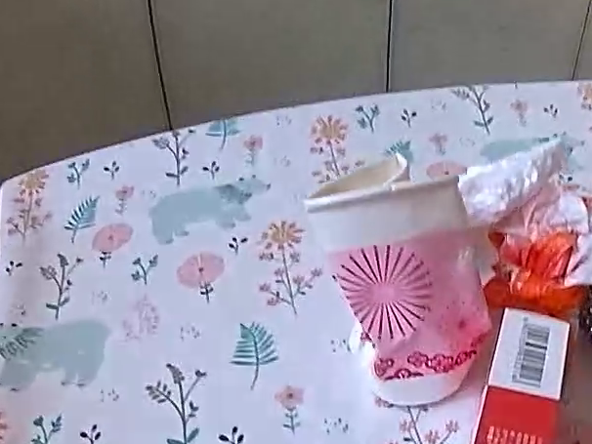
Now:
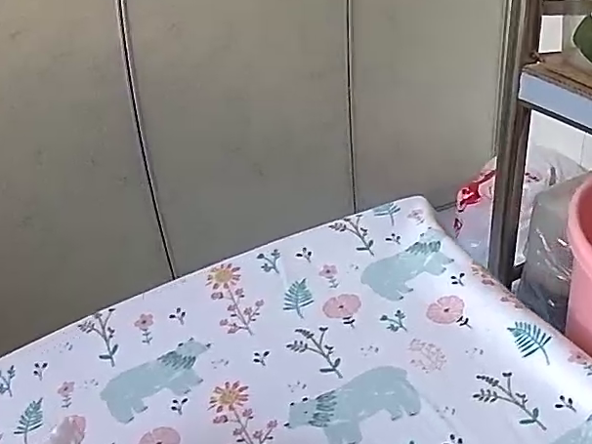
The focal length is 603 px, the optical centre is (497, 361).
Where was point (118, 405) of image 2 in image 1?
hidden
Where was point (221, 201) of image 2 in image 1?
[452, 48]
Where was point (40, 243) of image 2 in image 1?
[266, 43]
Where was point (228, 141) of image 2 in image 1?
out of view
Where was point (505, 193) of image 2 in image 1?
out of view
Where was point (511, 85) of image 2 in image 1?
out of view
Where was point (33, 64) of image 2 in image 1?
out of view
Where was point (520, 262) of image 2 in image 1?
out of view
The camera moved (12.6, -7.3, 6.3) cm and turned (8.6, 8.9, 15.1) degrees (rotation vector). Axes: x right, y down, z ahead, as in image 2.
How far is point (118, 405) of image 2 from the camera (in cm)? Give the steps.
In image 1: hidden, so can't triangulate
Depth ≈ 26.6 cm
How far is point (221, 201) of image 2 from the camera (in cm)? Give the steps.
In image 1: (452, 48)
Lens distortion: too large to triangulate
Depth ≈ 96.4 cm
